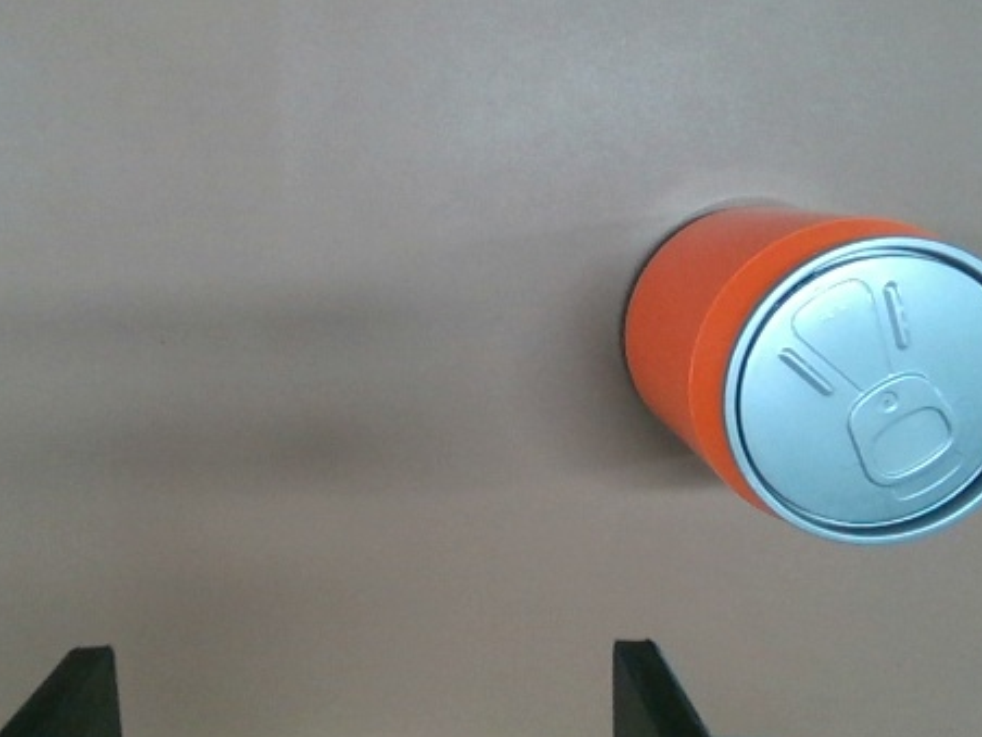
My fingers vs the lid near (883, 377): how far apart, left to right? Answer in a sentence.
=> Lining my fingers up with the lid near (883, 377) takes a sideways move of 10.0 inches right.
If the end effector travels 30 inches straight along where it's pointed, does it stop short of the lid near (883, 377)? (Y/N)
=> N.
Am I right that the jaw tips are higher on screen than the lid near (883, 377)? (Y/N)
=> N.
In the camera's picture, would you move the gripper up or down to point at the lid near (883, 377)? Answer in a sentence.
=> Seen from the hand camera, aiming at the lid near (883, 377) calls for a shift up.
